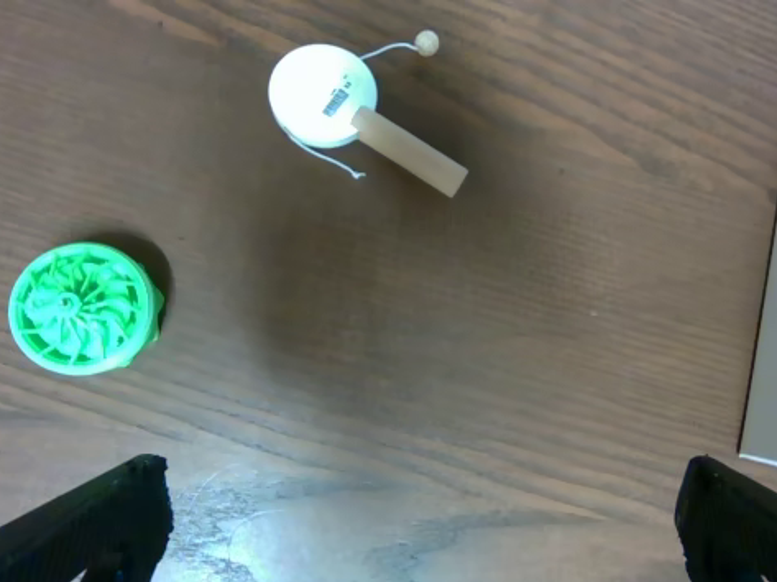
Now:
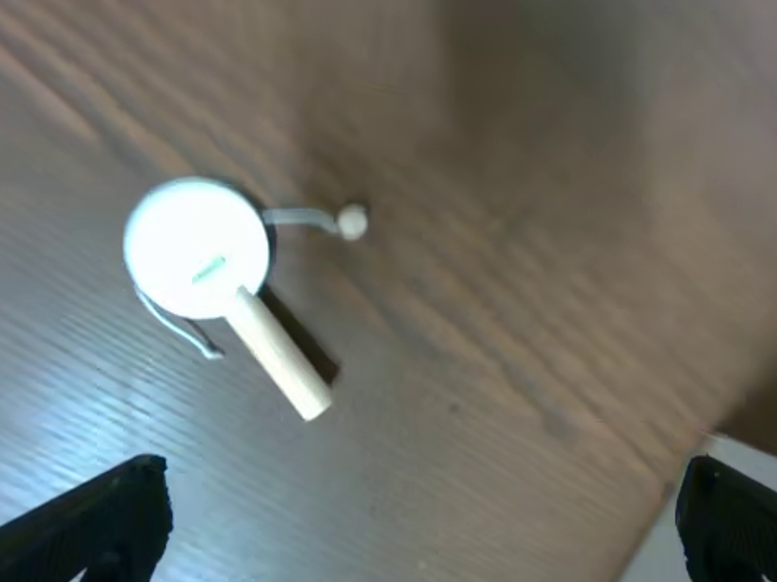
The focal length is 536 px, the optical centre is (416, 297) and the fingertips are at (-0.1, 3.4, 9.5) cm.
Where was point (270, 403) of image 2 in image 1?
[415, 205]
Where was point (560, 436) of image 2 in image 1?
[661, 173]
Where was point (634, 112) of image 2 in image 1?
out of view
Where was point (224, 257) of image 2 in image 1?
[342, 89]
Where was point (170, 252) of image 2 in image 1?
[302, 98]
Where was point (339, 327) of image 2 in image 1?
[447, 132]
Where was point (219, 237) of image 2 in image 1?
[333, 77]
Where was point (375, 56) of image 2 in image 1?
out of view
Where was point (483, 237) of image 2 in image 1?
[529, 31]
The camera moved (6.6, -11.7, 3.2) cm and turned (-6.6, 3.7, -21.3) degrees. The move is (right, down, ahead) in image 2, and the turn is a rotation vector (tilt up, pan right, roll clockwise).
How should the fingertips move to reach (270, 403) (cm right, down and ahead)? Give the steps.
In image 1: (415, 205)
Lens distortion: small
With the camera's turn undone = (415, 205) rotated by (6.6, -3.7, 21.3) degrees = (427, 141)
Parallax in y = 141 - 403 = -262 px
Pixels from centre = 141 - 297 = -156 px
Depth = (focal length * move down - pixels from centre * move ahead) / parallax = (536 * (-11.7) - (-156) * 3.2) / (-262) = (-6271.2 - (-499.2)) / (-262) = -5772 / (-262) = 22.0 cm
Right of the camera = (x - centre x) * depth / focal length = (270 - 416) * 22.0 / 536 = -6.0 cm
Down from the camera = (y - centre y) * depth / focal length = (403 - 297) * 22.0 / 536 = 4.4 cm
Offset = (right, down, depth) - fingertips = (-6.0, 4.4, 22.0) - (-0.1, 3.4, 9.5) = (-5.9, 1.0, 12.5) cm
If I closed now, would that point be between the fingertips? no
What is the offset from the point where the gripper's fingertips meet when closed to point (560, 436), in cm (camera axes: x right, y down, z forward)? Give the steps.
In image 1: (661, 173)
Lens distortion: small
With the camera's turn undone = (661, 173) rotated by (6.6, -3.7, 21.3) degrees = (665, 204)
Parallax in y = 204 - 436 = -232 px
Pixels from centre = 204 - 297 = -93 px
Depth = (focal length * move down - pixels from centre * move ahead) / parallax = (536 * (-11.7) - (-93) * 3.2) / (-232) = (-6271.2 - (-297.6)) / (-232) = -5973.6 / (-232) = 25.7 cm
Right of the camera = (x - centre x) * depth / focal length = (560 - 416) * 25.7 / 536 = 6.9 cm
Down from the camera = (y - centre y) * depth / focal length = (436 - 297) * 25.7 / 536 = 6.7 cm
Offset = (right, down, depth) - fingertips = (6.9, 6.7, 25.7) - (-0.1, 3.4, 9.5) = (7.0, 3.3, 16.2) cm
If I closed now, would that point be between the fingertips? no
